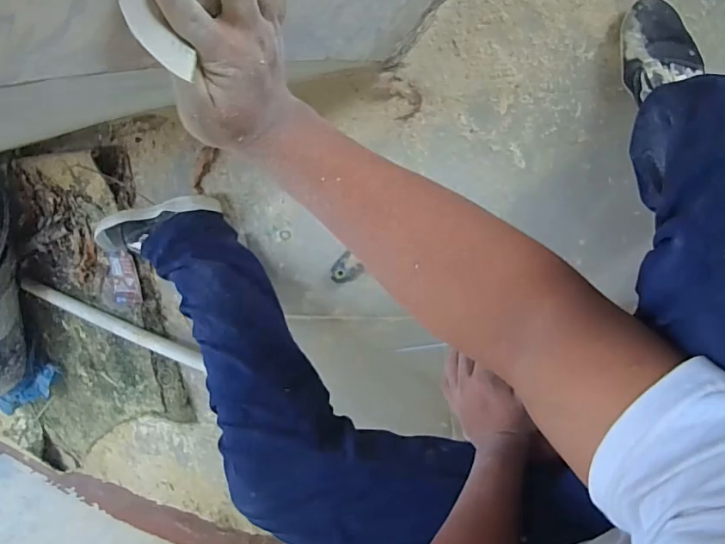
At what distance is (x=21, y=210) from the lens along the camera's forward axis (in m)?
0.986

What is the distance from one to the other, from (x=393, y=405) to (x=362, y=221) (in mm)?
644

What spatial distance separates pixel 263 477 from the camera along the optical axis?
1.913ft

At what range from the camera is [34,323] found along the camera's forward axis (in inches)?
46.25

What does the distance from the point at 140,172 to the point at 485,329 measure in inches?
30.33

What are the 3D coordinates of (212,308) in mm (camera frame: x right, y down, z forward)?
(-210, 53, 723)

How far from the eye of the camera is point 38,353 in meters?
1.187

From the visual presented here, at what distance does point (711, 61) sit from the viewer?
50.1 cm

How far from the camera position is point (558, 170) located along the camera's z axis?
62.7 cm

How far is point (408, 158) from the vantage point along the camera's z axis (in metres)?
0.693

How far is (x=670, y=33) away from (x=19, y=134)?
1.173 m

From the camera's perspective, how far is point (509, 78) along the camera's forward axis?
1.986 ft

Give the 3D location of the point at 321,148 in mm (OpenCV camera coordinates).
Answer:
(-25, -75, 318)

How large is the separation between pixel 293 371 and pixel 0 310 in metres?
0.808

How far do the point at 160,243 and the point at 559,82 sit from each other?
0.609 m

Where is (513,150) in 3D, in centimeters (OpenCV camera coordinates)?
(19.1, -15.2, 63.9)

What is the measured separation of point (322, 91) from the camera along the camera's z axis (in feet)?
2.282
